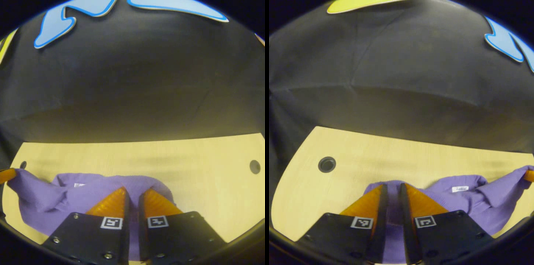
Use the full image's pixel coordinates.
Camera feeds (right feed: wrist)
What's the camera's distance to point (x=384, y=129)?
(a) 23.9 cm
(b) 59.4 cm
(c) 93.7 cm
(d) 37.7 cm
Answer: (d) 37.7 cm
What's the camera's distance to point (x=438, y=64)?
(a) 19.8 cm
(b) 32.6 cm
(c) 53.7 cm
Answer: (a) 19.8 cm
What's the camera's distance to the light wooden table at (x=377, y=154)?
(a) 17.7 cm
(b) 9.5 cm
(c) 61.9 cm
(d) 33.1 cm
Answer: (d) 33.1 cm
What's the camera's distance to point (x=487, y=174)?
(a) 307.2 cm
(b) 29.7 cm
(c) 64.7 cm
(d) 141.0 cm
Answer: (b) 29.7 cm
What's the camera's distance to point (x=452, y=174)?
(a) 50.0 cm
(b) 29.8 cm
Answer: (b) 29.8 cm
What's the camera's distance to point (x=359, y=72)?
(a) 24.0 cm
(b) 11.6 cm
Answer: (a) 24.0 cm
